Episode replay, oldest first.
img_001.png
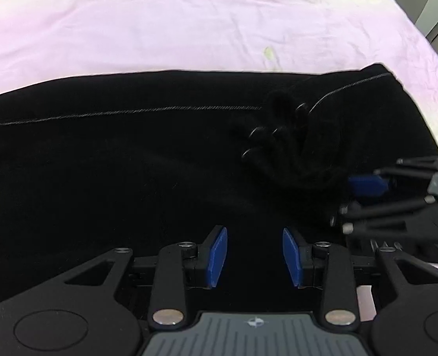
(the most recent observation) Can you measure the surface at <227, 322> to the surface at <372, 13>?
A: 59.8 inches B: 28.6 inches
B

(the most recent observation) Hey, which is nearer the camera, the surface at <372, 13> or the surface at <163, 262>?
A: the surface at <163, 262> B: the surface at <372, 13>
A

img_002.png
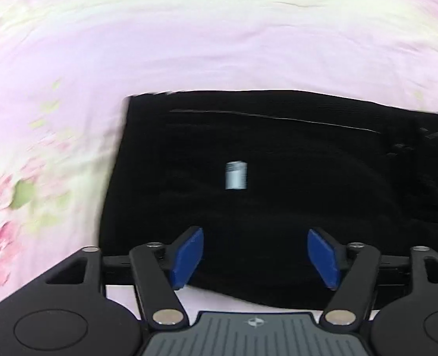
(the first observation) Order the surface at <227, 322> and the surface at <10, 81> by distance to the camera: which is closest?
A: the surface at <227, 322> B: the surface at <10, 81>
A

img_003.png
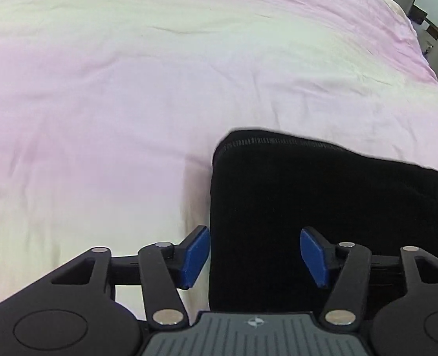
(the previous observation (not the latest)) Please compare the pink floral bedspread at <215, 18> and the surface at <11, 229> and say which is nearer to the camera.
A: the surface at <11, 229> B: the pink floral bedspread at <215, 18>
A

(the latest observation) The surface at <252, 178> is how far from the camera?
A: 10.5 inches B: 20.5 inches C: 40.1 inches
A

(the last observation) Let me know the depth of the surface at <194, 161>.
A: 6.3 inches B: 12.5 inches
B

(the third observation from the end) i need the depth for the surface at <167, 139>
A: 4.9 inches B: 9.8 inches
B

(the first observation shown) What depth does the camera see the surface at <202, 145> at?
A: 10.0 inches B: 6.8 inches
A

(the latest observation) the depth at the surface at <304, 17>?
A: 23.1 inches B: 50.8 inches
A

